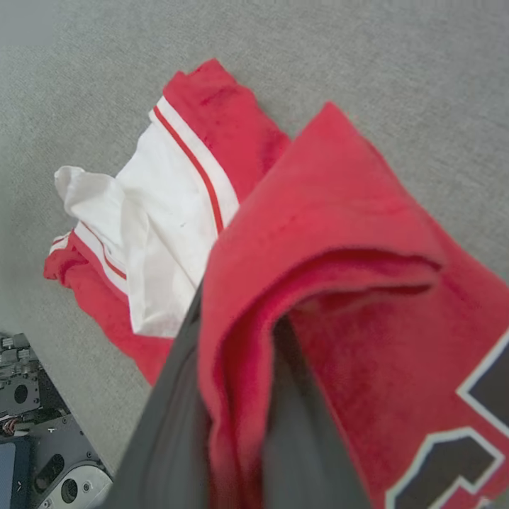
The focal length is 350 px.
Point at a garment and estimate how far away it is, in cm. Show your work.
Pixel: (153, 213)
Endpoints: (85, 311), (222, 67)
Size in pixels = sqrt((222 - 85)^2 + (311 - 67)^2) = 280 px
Actual size: about 17.7 cm
Distance = focal length * actual size / size in pixels = 350 * 17.7 / 280 = 22.1 cm
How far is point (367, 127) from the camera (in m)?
0.19
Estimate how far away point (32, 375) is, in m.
0.48
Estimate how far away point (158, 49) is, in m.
0.27
